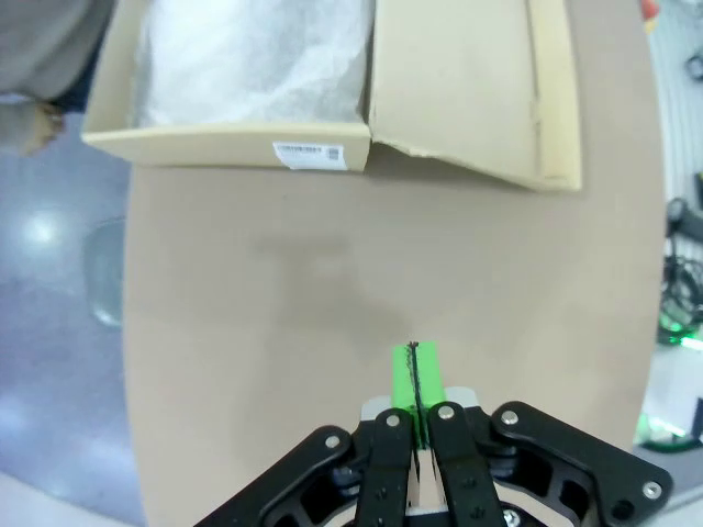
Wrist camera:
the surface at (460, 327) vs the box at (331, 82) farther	surface at (460, 327)
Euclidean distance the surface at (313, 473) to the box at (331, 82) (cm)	26.6
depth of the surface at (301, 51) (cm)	27.9
